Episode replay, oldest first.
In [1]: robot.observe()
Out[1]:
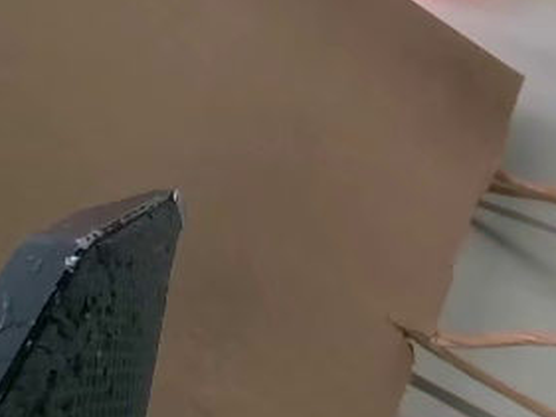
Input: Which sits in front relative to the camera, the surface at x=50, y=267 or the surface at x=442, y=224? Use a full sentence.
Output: In the comparison between the surface at x=50, y=267 and the surface at x=442, y=224, the closer to the camera is the surface at x=50, y=267.
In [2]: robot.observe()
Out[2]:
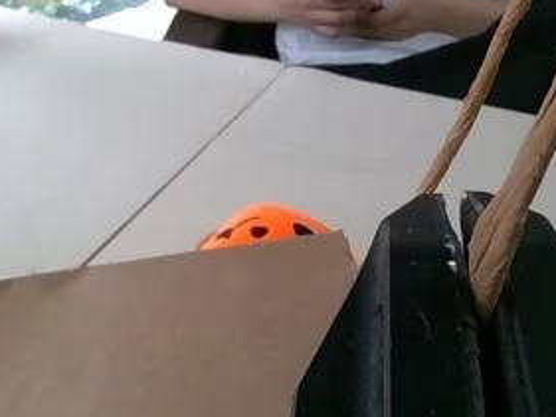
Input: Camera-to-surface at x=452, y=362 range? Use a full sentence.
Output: The estimated depth of the surface at x=452, y=362 from the camera is 6.2 cm.
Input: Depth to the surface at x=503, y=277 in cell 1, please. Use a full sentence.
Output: The picture puts the surface at x=503, y=277 in cell 1 at a depth of 24.1 cm.
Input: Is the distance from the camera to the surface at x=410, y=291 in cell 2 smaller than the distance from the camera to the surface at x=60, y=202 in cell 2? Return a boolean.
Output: True
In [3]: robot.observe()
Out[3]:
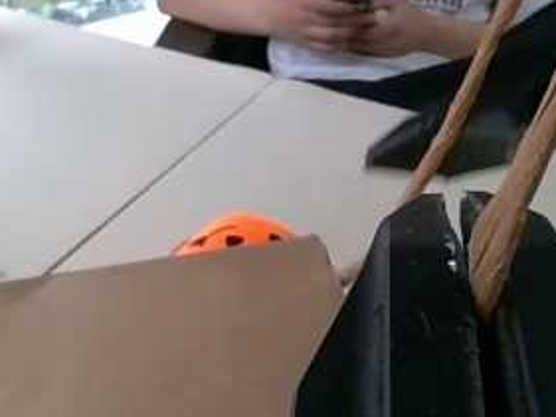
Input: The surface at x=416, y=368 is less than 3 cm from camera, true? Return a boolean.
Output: False
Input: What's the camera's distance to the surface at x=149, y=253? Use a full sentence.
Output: From the viewpoint of this photo, the surface at x=149, y=253 is 43.1 cm away.
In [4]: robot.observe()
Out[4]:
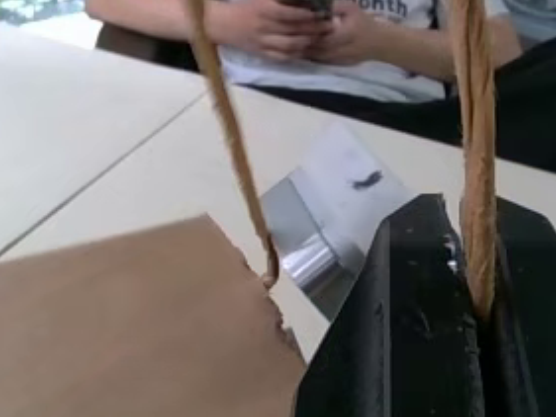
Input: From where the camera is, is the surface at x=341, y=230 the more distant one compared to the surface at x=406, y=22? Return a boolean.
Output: False
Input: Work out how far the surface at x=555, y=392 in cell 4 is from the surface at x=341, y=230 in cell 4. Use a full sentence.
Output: The surface at x=555, y=392 in cell 4 and the surface at x=341, y=230 in cell 4 are 10.7 cm apart.
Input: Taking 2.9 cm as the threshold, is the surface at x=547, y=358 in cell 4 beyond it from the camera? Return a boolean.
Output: True
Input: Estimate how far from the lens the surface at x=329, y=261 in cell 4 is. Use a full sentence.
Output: The range from the camera to the surface at x=329, y=261 in cell 4 is 16.6 cm.
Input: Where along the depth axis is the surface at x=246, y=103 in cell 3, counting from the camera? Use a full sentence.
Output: The surface at x=246, y=103 in cell 3 sits 65.8 cm from the camera.
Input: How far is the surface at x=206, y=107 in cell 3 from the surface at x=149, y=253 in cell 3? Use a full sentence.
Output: A string stretched from the surface at x=206, y=107 in cell 3 to the surface at x=149, y=253 in cell 3 would measure 23.4 cm.
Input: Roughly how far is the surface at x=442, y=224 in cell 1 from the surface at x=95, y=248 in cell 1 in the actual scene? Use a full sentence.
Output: Going straight from the surface at x=442, y=224 in cell 1 to the surface at x=95, y=248 in cell 1 covers 17.0 cm.
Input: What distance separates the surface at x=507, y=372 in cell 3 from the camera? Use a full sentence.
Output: From where the picture was taken, the surface at x=507, y=372 in cell 3 is about 6.2 cm away.
